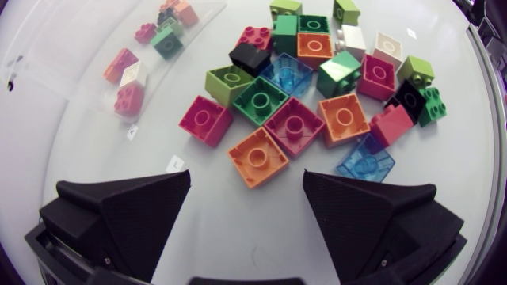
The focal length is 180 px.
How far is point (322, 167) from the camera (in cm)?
12.7
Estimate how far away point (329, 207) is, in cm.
7.7
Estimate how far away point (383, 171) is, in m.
0.094
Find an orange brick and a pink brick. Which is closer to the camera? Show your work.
Orange brick: pixel (341, 109), depth ≈ 11.5 cm
Pink brick: pixel (207, 119), depth ≈ 14.9 cm
Compare the depths: 11.5 < 14.9
Answer: orange brick
